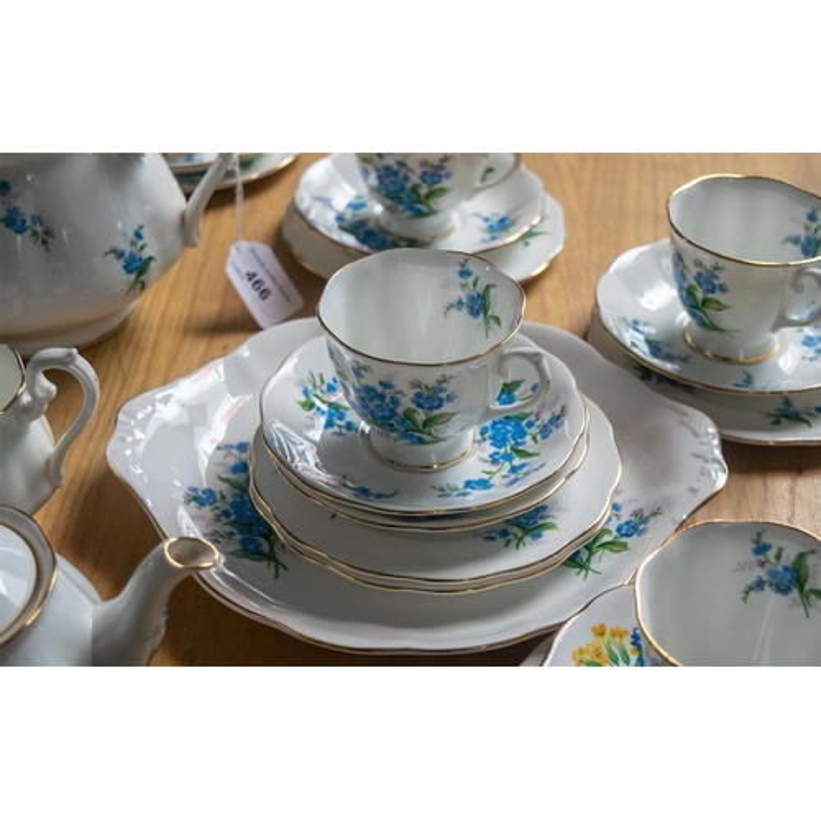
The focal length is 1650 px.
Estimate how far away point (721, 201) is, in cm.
79.3
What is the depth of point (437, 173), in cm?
83.7
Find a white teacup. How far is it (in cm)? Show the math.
Pixel: (426, 350)
Edge pixels: (380, 253), (470, 447)
Apparent size = √((470 - 380)² + (447 - 253)²) = 214 px
Actual size ≈ 9.2 cm
Depth = focal length × actual size / apparent size = 1650 × 9.2 / 214 = 70.9 cm
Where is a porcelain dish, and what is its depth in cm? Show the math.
Pixel: (339, 610)
Edge pixels: (137, 496), (698, 506)
Apparent size = √((698 - 137)² + (506 - 496)²) = 561 px
Actual size ≈ 23.4 cm
Depth = focal length × actual size / apparent size = 1650 × 23.4 / 561 = 68.8 cm
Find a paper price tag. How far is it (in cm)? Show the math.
Pixel: (263, 283)
Edge pixels: (237, 242), (284, 317)
Apparent size = √((284 - 237)² + (317 - 242)²) = 89 px
Actual size ≈ 4.5 cm
Depth = focal length × actual size / apparent size = 1650 × 4.5 / 89 = 83.4 cm
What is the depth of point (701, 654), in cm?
60.5
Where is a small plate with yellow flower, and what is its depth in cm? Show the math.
Pixel: (600, 634)
Edge pixels: (542, 665), (634, 613)
Apparent size = √((634 - 542)² + (665 - 613)²) = 106 px
Actual size ≈ 3.9 cm
Depth = focal length × actual size / apparent size = 1650 × 3.9 / 106 = 60.7 cm
